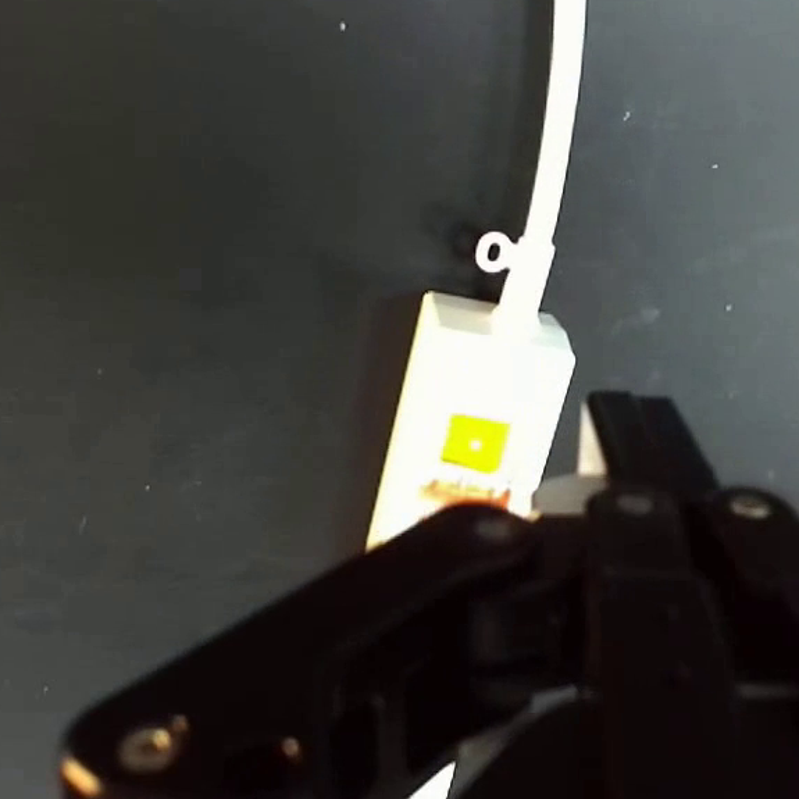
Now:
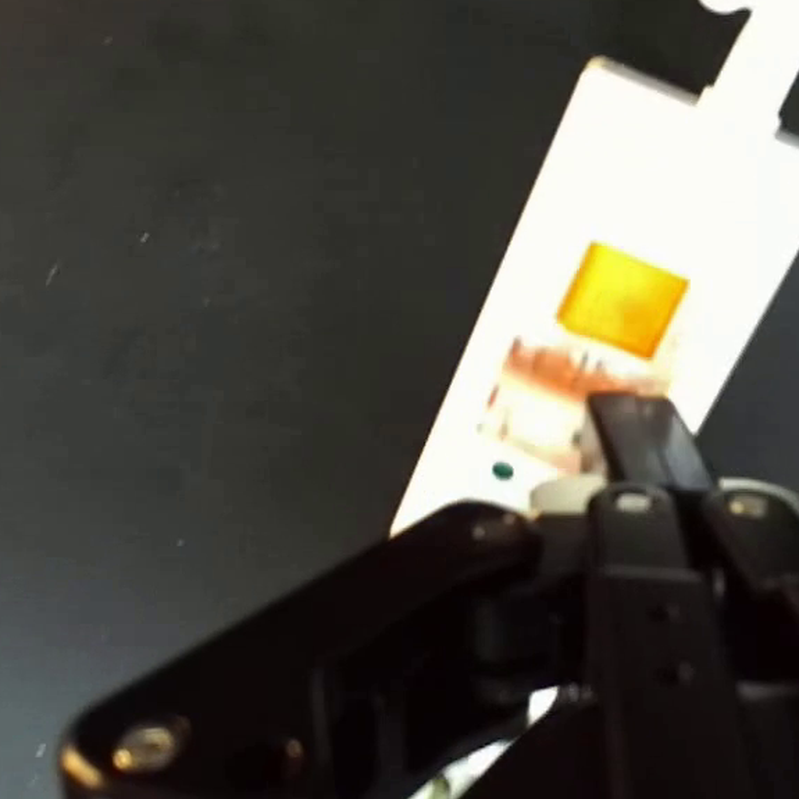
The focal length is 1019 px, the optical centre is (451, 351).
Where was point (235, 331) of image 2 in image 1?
[213, 531]
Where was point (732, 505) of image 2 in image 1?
on the gripper
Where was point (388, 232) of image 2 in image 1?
[308, 450]
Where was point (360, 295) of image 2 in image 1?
[296, 490]
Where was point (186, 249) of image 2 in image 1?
[168, 488]
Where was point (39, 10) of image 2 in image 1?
[29, 361]
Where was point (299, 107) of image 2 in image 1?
[232, 388]
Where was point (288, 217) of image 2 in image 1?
[237, 454]
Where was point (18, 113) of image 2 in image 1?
[25, 428]
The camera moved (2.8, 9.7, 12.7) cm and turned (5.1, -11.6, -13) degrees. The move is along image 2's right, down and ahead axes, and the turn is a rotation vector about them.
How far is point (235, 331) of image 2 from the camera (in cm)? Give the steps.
In image 1: (213, 531)
Lens distortion: small
Without the rotation = (213, 531) rotated by (-5.1, 11.6, 13) degrees = (376, 584)
Parallax in y = 584 - 331 = 253 px
Pixels from centre = 584 - 351 = 233 px
Depth = (focal length · move down - pixels from centre · move ahead) / parallax = (1019 · 9.7 - 233 · 12.7) / 253 = (9884.3 - 2959.1) / 253 = 6925.2 / 253 = 27.4 cm
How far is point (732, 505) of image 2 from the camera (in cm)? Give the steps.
In image 1: it moves with the camera, so can't triangulate
Depth by eye ≈ 12.8 cm
